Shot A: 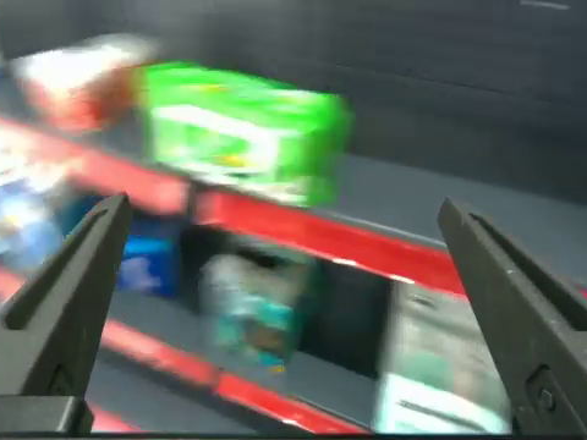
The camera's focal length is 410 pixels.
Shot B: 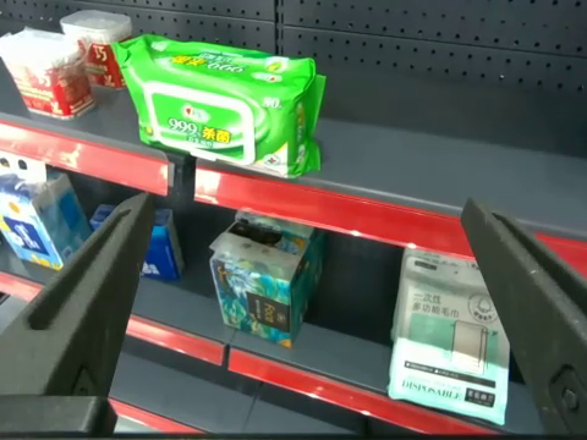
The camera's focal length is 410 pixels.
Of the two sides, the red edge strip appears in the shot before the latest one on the right.
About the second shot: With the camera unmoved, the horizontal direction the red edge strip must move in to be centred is right.
